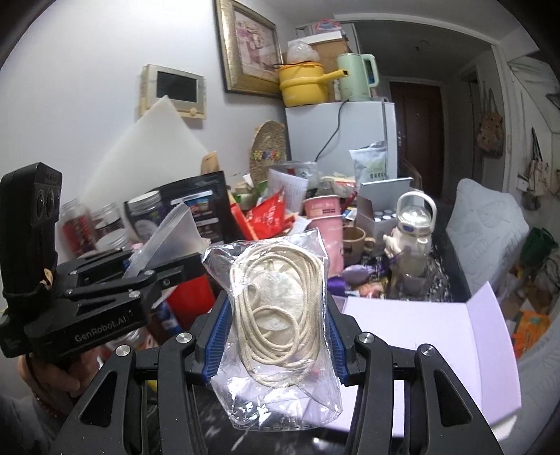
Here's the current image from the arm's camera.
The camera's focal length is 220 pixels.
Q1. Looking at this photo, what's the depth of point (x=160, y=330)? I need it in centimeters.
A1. 32.7cm

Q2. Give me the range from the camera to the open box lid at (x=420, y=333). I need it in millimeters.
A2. 234mm

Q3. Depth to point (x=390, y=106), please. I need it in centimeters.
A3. 69.0cm

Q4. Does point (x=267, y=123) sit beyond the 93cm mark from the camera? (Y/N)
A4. N

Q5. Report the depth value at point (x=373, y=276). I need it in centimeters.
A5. 40.5cm

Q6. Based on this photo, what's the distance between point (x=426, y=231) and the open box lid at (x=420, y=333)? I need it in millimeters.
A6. 227mm

